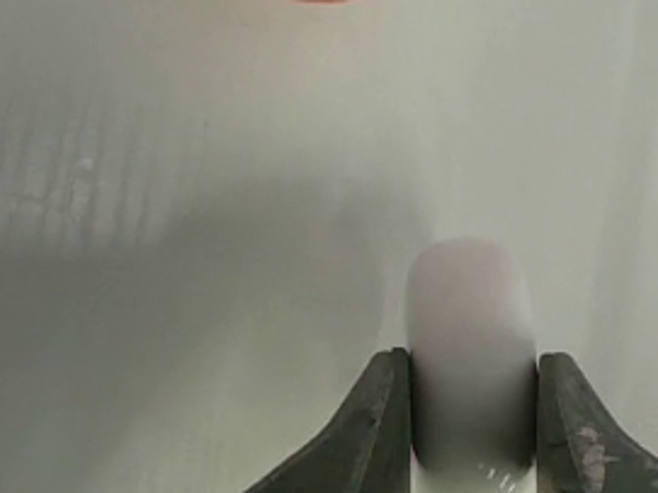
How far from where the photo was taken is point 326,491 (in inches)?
3.67

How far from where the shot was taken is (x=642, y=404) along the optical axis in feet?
0.986

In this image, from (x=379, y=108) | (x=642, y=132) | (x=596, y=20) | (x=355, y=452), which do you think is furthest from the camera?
(x=642, y=132)

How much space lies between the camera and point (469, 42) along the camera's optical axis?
0.629ft

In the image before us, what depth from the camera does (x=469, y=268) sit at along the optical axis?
146 mm

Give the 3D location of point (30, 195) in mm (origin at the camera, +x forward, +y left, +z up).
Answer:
(125, 36, 6)

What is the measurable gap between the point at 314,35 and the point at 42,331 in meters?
0.064

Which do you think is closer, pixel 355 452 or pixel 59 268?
pixel 355 452

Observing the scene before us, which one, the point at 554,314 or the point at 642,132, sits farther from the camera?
the point at 642,132

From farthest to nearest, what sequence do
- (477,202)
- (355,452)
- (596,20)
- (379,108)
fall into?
(596,20) → (477,202) → (379,108) → (355,452)

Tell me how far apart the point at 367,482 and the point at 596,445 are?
0.025 m

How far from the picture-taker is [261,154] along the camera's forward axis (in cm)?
15.3

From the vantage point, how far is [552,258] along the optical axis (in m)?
0.235

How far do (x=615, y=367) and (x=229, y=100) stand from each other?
17.6 cm

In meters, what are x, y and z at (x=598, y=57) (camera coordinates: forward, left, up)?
(0.236, -0.069, 0.049)

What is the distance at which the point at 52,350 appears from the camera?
0.131 meters

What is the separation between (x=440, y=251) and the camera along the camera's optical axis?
15.1 cm

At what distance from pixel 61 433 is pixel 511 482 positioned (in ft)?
0.208

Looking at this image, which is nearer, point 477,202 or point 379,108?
point 379,108

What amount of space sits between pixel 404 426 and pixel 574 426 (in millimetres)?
29

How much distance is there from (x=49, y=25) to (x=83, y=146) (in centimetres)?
1.6

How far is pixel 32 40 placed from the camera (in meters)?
0.122

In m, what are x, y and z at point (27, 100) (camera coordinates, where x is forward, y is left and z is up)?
(0.123, 0.036, 0.018)
